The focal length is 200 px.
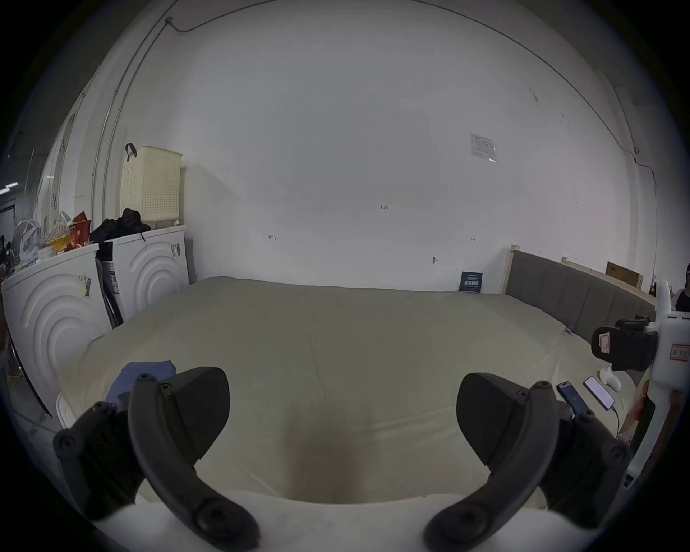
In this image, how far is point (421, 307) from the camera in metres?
0.924

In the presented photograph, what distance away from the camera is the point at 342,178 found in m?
1.073

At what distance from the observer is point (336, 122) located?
0.976 metres

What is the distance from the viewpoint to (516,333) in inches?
25.12

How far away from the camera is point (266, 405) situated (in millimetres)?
361

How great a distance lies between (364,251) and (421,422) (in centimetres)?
96.0

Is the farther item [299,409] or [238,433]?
[299,409]

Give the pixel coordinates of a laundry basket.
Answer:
(150, 185)

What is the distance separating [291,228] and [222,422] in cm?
117.2

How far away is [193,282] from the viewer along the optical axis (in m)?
1.254

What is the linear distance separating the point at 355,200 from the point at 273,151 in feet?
1.940

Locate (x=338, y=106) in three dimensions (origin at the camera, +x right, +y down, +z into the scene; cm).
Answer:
(-4.1, -101.9, 94.6)

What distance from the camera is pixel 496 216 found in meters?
1.098

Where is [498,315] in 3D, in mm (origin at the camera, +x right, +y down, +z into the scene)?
(755, 191, 810)

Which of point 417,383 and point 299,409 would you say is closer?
point 299,409

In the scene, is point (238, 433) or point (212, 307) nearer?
point (238, 433)

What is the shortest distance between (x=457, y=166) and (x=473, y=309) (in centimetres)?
86.6

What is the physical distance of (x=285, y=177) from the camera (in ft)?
3.517
